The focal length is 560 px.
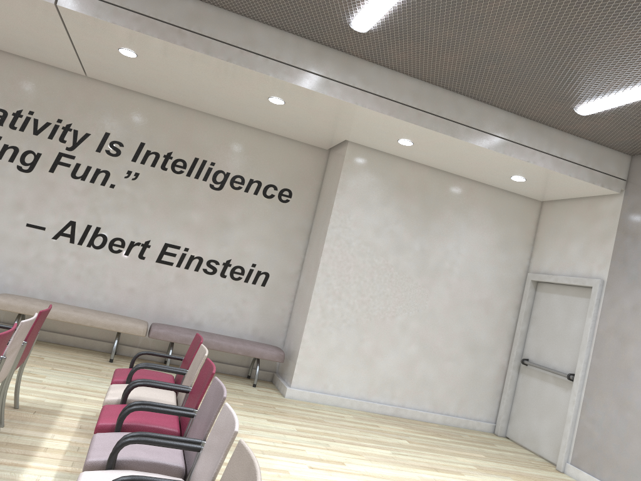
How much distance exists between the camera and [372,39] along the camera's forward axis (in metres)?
5.42

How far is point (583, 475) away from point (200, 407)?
205 inches

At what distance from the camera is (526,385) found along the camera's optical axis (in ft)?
25.7

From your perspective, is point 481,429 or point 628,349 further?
point 481,429

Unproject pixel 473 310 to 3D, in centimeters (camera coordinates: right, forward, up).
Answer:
(222, 807, -102)

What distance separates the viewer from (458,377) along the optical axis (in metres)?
8.00

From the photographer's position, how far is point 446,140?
6.44 meters

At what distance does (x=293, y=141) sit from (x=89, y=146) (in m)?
2.81

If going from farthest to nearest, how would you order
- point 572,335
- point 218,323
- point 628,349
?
point 218,323 > point 572,335 > point 628,349

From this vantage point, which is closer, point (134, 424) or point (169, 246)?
point (134, 424)

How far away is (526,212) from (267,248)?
3.91 metres

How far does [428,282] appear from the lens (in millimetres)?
7870

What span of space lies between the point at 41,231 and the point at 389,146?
184 inches

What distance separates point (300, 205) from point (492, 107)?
309 centimetres

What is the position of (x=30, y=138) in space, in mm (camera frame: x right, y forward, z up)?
(-3764, 7201, 1334)

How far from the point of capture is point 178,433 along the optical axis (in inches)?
135

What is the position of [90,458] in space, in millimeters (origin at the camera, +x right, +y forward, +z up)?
(-1154, 2786, -1092)

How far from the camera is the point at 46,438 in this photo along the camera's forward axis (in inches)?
161

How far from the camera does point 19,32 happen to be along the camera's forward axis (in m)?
6.16

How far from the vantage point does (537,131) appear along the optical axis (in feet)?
21.6

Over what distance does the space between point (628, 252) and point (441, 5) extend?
400cm

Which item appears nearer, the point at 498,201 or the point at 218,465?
the point at 218,465

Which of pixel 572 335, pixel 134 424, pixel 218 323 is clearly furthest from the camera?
pixel 218 323
